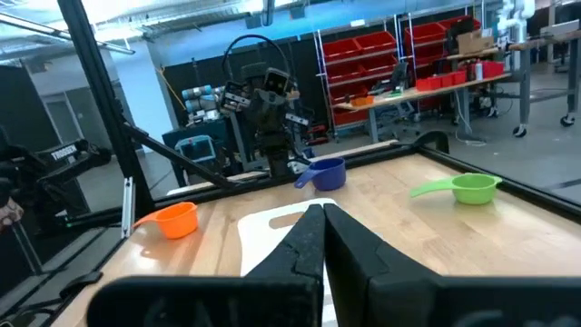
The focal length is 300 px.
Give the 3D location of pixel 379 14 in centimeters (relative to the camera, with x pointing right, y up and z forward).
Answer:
(131.4, 225.4, 436.8)

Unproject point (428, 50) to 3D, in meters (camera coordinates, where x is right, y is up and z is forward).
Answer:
(2.092, 1.760, 4.459)

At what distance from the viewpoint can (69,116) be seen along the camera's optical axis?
3.565 metres

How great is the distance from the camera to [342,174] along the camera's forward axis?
66.2 cm

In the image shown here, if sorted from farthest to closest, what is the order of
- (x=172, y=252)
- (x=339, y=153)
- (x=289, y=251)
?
(x=339, y=153)
(x=172, y=252)
(x=289, y=251)

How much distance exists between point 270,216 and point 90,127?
4098 mm

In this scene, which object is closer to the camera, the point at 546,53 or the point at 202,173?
the point at 202,173

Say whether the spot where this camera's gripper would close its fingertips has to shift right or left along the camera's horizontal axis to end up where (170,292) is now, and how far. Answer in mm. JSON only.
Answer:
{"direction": "left", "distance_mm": 25}

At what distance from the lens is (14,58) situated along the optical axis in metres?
3.446

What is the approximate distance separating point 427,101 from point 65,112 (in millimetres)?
4962

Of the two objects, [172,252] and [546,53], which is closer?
[172,252]

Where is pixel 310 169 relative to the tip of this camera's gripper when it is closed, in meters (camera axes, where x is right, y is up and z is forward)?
(0.029, 0.010, 0.552)

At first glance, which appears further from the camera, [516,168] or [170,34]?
[170,34]

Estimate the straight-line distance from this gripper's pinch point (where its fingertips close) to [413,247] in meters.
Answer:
0.348

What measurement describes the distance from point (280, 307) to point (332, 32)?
15.238 ft

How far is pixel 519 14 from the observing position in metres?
2.936

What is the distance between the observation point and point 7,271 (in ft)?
7.978

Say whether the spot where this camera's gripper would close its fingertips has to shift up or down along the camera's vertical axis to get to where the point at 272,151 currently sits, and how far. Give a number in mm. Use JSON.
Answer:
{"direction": "up", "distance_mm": 55}

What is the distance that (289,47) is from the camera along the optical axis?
4147 millimetres

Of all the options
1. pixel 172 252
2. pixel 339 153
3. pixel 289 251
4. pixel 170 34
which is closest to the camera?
pixel 289 251

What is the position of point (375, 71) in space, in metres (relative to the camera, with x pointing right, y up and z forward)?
(1.211, 1.372, 4.264)

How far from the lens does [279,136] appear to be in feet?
2.374

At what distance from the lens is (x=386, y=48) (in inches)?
168.46

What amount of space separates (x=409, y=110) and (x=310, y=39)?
1761 millimetres

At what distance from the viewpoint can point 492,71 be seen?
3.061 metres

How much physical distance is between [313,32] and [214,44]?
1.443 meters

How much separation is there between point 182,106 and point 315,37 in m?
2.100
